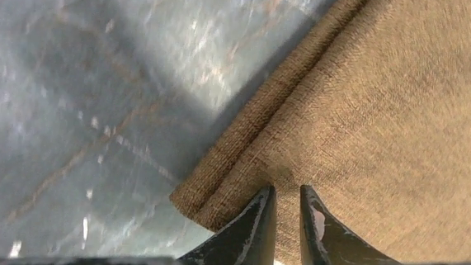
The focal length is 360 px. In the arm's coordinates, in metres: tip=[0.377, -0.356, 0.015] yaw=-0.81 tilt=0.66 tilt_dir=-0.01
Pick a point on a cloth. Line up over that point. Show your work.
Cloth: pixel (418, 112)
Spot straight below the gripper: (281, 190)
Offset right in the image ≈ 0.078 m
Offset up in the image ≈ 0.021 m
Image right, in the arm's axes = (cos(yaw), sin(yaw)) = (cos(-0.81), sin(-0.81)) = (0.689, -0.724)
Image up, in the arm's axes = (-sin(yaw), cos(yaw)) = (0.724, 0.689)
Move = offset right · image right + offset up · image up = 0.078 · (0.689, -0.724) + 0.021 · (0.724, 0.689) = (0.069, -0.042) m
Goal = tip + move = (0.377, -0.356) + (0.069, -0.042) = (0.446, -0.398) m
Distance to move = √(0.069² + (-0.042)²) = 0.081 m
Lined up already (within 0.02 m)? 0.081 ≥ 0.02, so no
